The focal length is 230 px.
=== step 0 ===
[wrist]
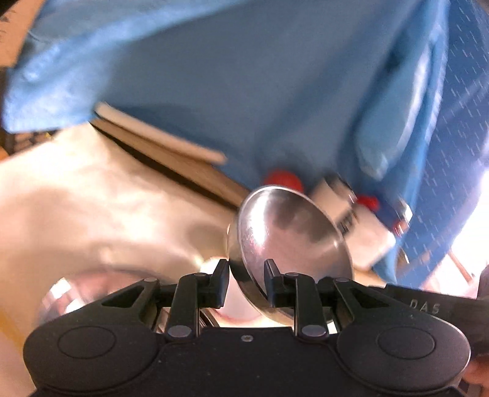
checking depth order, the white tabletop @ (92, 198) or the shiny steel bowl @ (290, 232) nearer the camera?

the shiny steel bowl

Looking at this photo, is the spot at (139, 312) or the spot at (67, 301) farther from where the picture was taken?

the spot at (67, 301)

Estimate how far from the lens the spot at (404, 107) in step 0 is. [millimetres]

245 millimeters

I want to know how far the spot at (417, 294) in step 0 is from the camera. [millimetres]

106 millimeters

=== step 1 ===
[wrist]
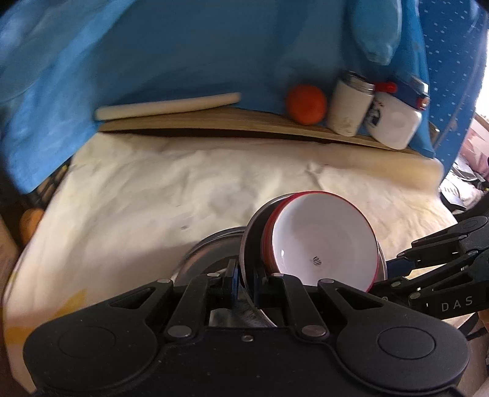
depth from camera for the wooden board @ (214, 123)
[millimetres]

328 millimeters

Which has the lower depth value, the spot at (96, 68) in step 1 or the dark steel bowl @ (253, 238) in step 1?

the dark steel bowl @ (253, 238) in step 1

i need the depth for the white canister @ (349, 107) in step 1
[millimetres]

326 millimeters

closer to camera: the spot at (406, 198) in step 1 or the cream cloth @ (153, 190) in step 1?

the cream cloth @ (153, 190) in step 1

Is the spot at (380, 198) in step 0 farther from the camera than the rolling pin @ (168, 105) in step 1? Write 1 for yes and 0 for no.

1

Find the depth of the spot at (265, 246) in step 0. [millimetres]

200 millimeters

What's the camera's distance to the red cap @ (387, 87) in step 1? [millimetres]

311 millimeters

